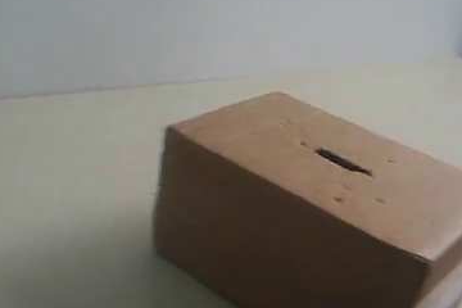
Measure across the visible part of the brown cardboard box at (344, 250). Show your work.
Physical size ≈ 22.3 cm
Opposite edges: (161, 172), (458, 300)
Size in the image = sqrt((458 - 161)^2 + (300 - 172)^2) = 323 px
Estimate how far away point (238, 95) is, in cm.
77.6
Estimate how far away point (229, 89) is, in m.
0.791
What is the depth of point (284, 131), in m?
0.448
